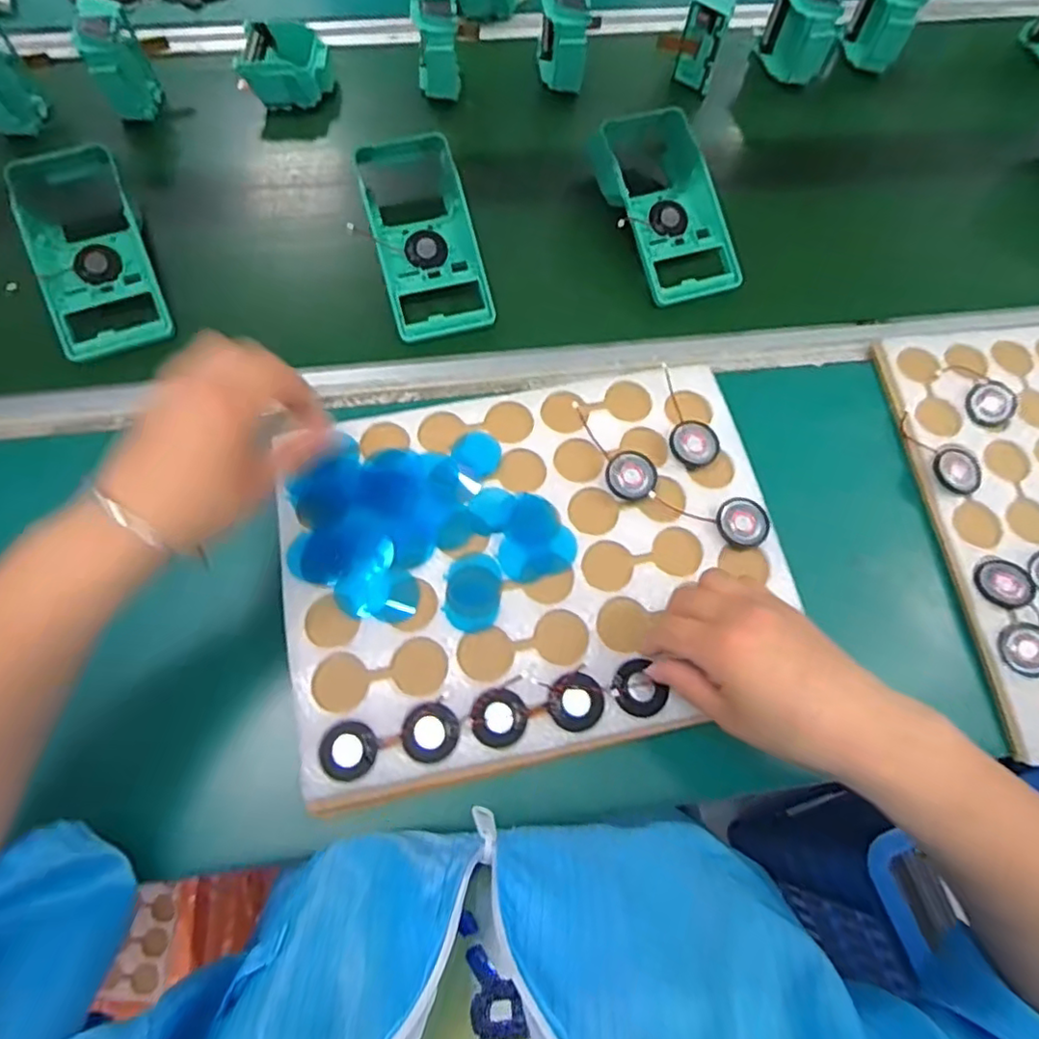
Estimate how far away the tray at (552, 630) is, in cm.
40.1
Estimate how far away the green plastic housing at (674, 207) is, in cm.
53.2
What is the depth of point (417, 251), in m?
0.487
